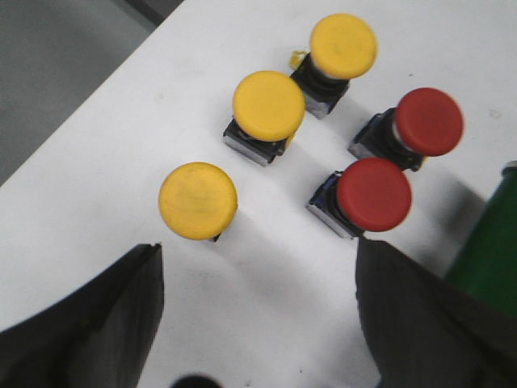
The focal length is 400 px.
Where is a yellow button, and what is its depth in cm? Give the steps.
Pixel: (198, 193)
Edge pixels: (159, 200), (237, 200)
Apparent size = 237 - 159 = 78 px
True size ~ 3.7 cm
Depth = focal length * true size / apparent size = 400 * 3.7 / 78 = 19.0 cm
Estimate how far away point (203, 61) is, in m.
0.281
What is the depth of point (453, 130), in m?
0.213
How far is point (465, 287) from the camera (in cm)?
20.6
